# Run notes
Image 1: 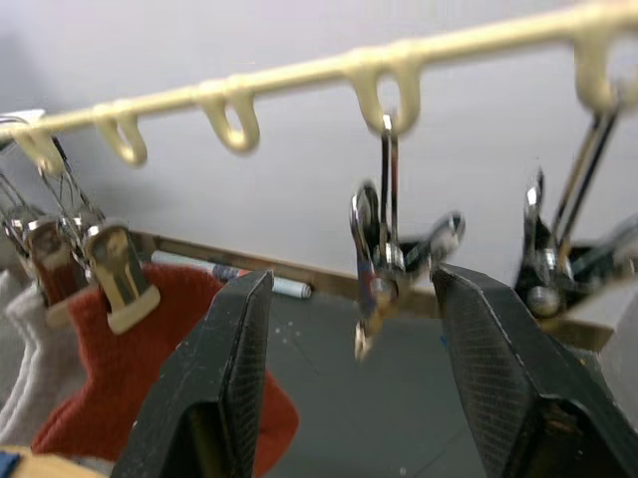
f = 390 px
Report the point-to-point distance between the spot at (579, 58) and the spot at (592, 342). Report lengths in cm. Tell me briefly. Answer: roughly 102.2 cm
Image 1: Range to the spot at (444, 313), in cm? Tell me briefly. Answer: Approximately 10.1 cm.
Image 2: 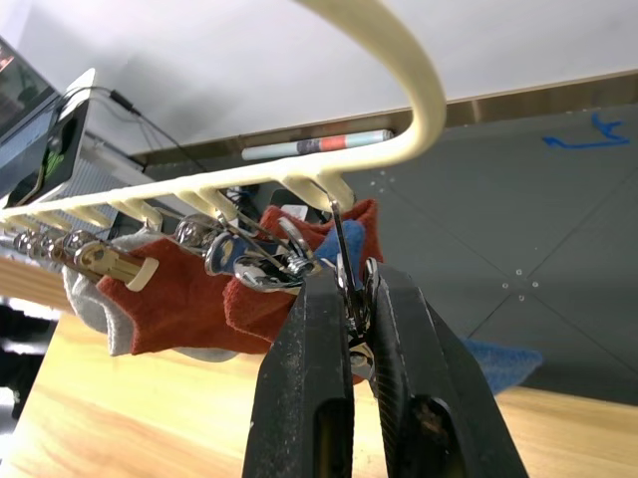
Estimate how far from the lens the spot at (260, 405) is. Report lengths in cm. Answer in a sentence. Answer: It's about 6.1 cm away.
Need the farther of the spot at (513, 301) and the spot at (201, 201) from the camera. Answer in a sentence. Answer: I'd go with the spot at (513, 301).
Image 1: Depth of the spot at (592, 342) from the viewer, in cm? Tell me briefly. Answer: About 90.4 cm.
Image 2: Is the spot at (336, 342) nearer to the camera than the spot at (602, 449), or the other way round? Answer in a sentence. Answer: The spot at (336, 342) is nearer.
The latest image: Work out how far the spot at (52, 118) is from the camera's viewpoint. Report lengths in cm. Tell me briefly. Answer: About 105.2 cm from the camera.
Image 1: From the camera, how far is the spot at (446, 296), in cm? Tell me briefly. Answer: About 9.8 cm.
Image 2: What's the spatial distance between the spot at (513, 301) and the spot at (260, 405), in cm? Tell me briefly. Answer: Just about 94.1 cm.
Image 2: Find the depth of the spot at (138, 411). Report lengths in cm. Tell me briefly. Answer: Maybe 46.9 cm.
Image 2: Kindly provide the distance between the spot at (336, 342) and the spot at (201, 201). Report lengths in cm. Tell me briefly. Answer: Around 7.0 cm, point to point.
